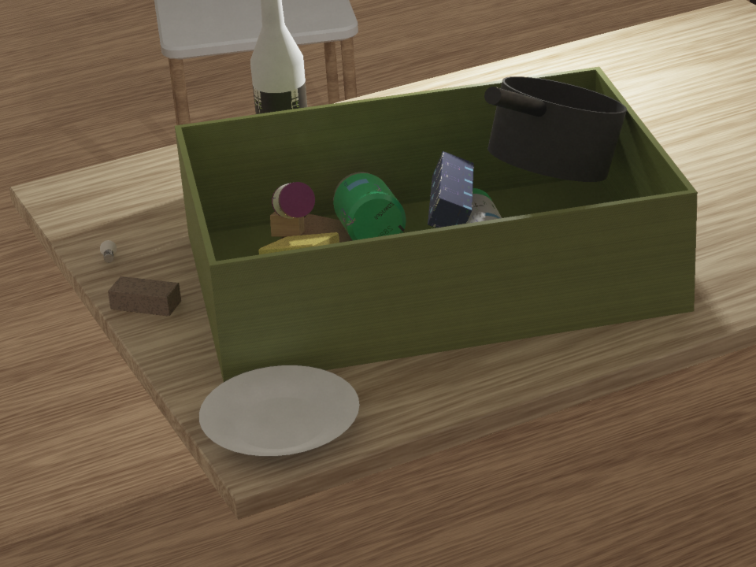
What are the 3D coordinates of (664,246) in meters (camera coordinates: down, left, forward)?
(-0.045, -0.353, 2.293)

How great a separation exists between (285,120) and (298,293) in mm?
397

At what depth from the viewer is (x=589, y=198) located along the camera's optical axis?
8.607 feet

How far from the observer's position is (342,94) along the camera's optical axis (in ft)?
16.093

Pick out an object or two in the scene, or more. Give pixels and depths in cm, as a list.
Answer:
- plate (279, 410): 220.5 cm
- pot (554, 128): 239.9 cm

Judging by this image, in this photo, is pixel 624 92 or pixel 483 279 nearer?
pixel 483 279

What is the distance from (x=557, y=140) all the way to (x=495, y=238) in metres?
0.229

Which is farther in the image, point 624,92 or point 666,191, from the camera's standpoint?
point 624,92

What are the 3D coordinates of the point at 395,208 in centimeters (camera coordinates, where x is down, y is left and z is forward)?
(-10.0, -2.4, 246.7)

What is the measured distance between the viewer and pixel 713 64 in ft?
9.848

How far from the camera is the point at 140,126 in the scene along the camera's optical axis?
15.786 ft

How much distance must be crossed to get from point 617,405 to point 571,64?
2.680 ft

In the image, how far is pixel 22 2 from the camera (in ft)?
18.471

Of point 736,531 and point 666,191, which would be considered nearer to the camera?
point 666,191

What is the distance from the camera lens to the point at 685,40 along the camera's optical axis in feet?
10.141

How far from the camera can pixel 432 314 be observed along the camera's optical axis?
2274 millimetres

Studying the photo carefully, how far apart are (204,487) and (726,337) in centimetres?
139.5

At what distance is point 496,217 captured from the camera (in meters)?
2.454
